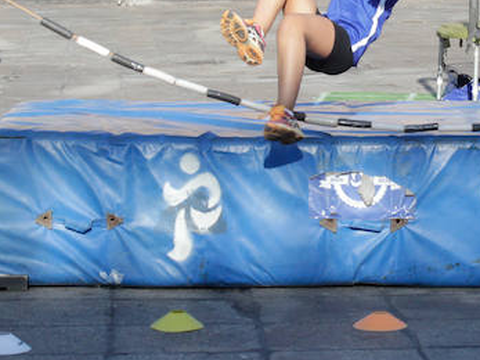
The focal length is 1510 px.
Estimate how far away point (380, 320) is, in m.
5.320
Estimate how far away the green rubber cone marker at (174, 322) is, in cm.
526.2
